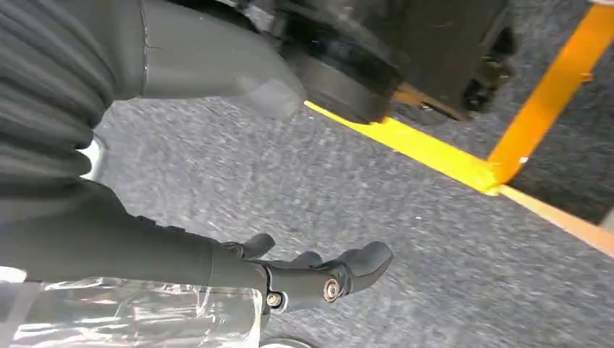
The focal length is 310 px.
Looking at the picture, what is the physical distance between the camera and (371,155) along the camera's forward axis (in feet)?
2.460

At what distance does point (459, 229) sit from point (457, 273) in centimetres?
10.2

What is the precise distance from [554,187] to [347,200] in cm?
42.6

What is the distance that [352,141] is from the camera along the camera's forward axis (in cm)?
76.4

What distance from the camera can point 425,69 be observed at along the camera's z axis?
8.76 inches

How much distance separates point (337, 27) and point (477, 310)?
0.736 m

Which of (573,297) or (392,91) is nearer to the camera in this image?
(392,91)

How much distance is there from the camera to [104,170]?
1104 millimetres

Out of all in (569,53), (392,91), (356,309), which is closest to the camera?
(392,91)

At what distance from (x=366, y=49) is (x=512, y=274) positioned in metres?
0.679

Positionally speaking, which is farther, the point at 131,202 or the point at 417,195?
the point at 131,202

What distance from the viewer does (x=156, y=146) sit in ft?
3.308

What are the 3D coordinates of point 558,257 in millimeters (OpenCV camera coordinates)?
(507, 164, 626)

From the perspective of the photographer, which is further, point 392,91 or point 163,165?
point 163,165

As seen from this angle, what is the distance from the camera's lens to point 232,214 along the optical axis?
0.916 meters

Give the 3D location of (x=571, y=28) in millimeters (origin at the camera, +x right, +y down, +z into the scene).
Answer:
(495, -277, 582)

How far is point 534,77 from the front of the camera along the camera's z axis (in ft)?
2.003

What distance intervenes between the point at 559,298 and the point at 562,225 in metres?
0.453

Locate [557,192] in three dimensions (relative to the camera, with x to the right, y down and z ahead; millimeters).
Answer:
(492, 32, 611)

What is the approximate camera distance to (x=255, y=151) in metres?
0.869

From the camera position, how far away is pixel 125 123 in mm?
1052

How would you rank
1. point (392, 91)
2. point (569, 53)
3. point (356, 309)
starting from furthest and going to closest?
point (356, 309) > point (569, 53) > point (392, 91)

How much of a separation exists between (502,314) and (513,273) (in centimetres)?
9.5
